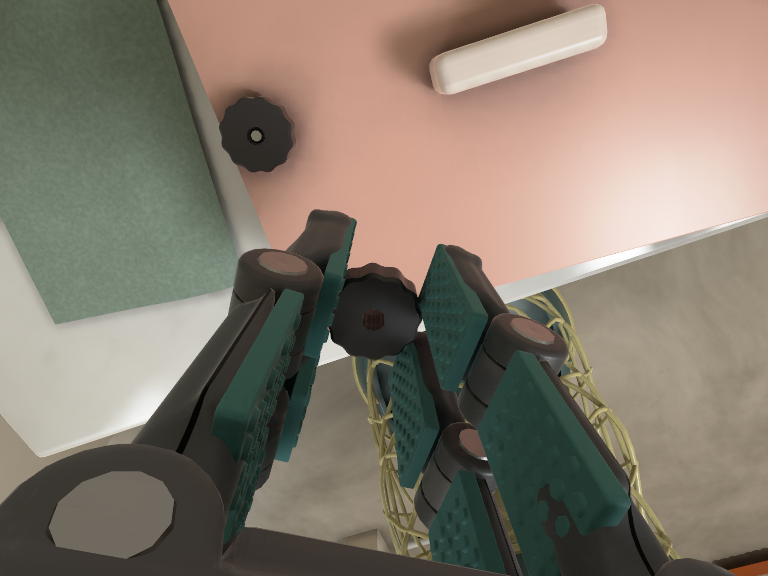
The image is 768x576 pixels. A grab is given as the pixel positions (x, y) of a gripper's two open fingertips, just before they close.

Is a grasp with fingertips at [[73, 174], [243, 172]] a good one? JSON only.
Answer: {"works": false, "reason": "finger_hits_object"}

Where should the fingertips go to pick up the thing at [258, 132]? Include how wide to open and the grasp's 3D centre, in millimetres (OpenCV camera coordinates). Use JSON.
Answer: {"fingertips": [[231, 68], [289, 190]], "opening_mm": 51, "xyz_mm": [-50, -64, 191]}

